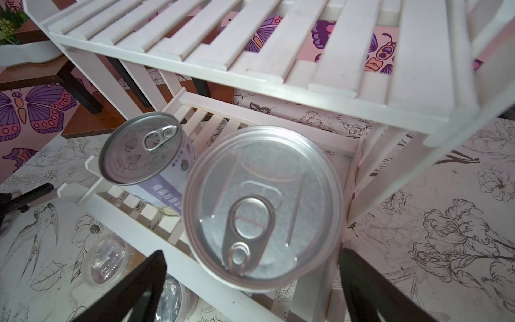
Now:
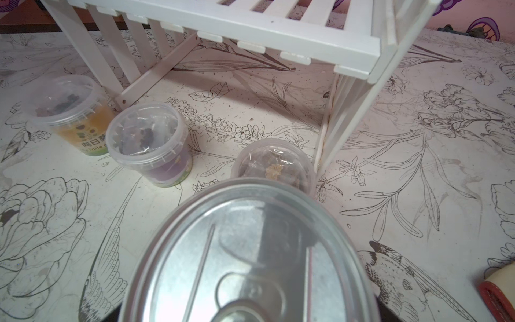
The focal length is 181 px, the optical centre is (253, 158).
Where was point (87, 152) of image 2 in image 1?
hidden
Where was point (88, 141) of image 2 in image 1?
hidden
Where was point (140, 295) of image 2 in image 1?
moved
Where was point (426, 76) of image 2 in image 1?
[432, 186]
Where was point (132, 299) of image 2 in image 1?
moved
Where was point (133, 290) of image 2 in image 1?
moved
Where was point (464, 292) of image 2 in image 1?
out of view
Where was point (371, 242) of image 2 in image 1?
out of view
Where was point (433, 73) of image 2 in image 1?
[441, 181]
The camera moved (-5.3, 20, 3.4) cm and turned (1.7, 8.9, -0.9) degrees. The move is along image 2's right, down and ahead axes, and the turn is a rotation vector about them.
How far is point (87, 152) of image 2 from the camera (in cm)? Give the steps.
Match in image 1: hidden, so can't triangulate
Depth ≈ 22.1 cm
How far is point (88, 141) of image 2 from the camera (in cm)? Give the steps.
Match in image 1: hidden, so can't triangulate
Depth ≈ 20.7 cm
